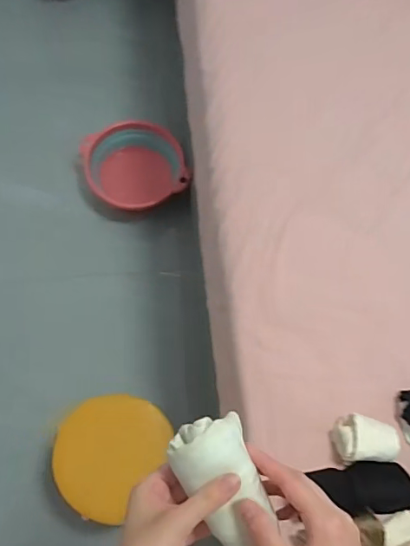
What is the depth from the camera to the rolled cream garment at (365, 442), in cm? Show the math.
Edge pixels: (329, 439), (400, 439)
Actual span across the line of sight ≈ 9.7 cm
Apparent span = 400 - 329 = 71 px
Focal length ≈ 490 px
Depth = focal length · actual span / apparent span = 490 · 9.7 / 71 = 66.9 cm
